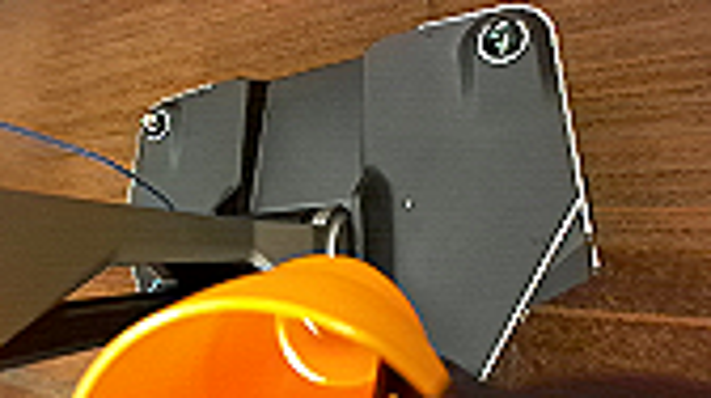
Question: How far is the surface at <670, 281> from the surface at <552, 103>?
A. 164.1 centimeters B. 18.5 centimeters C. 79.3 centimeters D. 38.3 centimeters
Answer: D

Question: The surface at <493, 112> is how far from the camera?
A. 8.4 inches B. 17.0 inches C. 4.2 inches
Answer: B

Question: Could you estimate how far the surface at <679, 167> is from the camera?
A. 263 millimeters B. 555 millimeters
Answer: B

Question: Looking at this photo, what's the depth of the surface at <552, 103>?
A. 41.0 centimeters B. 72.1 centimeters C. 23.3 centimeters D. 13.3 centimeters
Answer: A

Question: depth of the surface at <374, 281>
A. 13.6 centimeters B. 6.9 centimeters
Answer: A

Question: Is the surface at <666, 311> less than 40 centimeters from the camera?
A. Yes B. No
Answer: B

